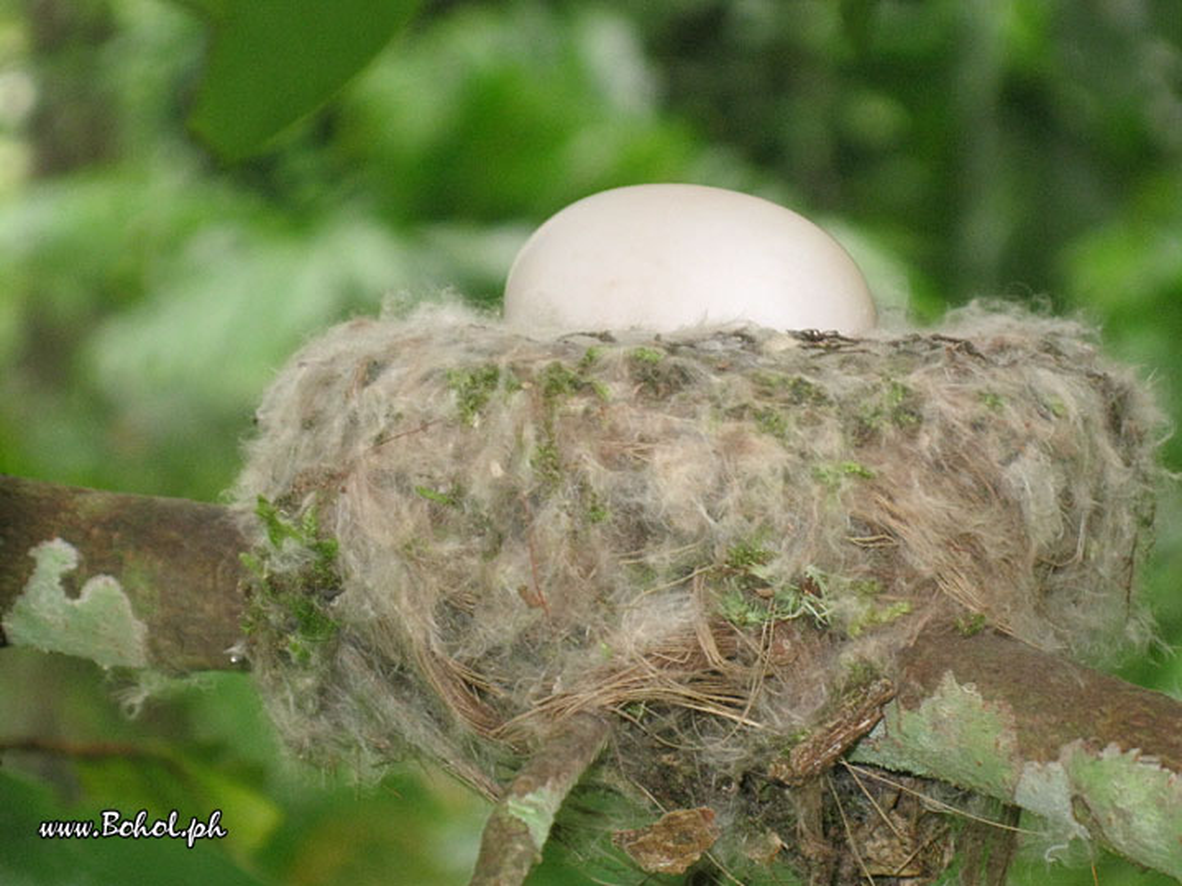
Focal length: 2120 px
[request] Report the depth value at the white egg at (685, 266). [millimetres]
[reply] From the lens, the white egg at (685, 266) is about 221 millimetres away.
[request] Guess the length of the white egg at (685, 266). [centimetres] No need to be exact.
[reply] The longest side of the white egg at (685, 266) is approximately 4 centimetres.
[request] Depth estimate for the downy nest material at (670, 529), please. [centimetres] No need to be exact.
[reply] From where the picture was taken, the downy nest material at (670, 529) is about 19 centimetres away.
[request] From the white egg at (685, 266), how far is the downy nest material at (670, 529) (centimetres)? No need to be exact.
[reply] Measured point to point, the white egg at (685, 266) and the downy nest material at (670, 529) are 4 centimetres apart.
